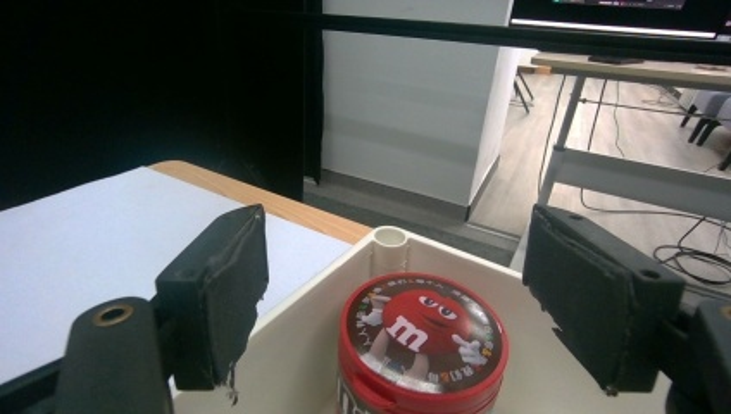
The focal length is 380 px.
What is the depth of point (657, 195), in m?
1.31
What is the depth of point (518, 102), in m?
3.71
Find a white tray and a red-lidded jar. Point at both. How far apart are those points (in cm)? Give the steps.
White tray: at (288, 364), depth: about 15.1 cm
Red-lidded jar: at (423, 342), depth: about 13.5 cm
Offset across the image: about 5.4 cm
Depth offset = 15.1 - 13.5 = 1.6 cm
Distance = sqrt(offset across the image^2 + depth offset^2) = sqrt(5.4^2 + 1.6^2) = 5.6 cm
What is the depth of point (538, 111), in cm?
354.3
